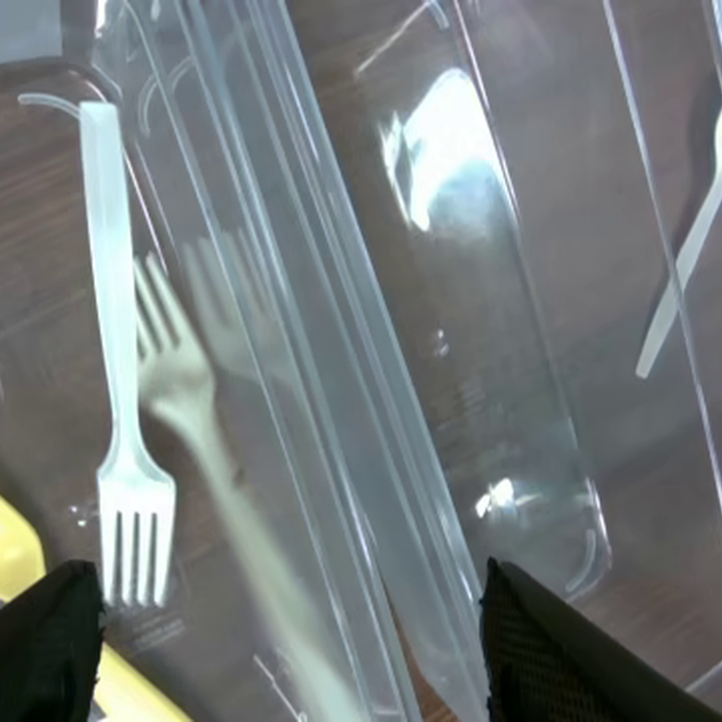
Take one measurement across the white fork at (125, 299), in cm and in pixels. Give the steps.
Actual size ≈ 17.8 cm
Edges: (115, 109), (143, 604)
Apparent size = √((143 - 115)² + (604 - 109)²) = 496 px
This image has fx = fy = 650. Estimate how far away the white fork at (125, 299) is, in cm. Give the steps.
Depth = focal length · actual size / apparent size = 650 · 17.8 / 496 = 23.3 cm
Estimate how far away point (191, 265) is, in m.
0.236
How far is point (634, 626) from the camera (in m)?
0.324
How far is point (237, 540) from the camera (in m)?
0.252
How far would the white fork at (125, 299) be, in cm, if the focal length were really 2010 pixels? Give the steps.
Depth = focal length · actual size / apparent size = 2010 · 17.8 / 496 = 72.1 cm
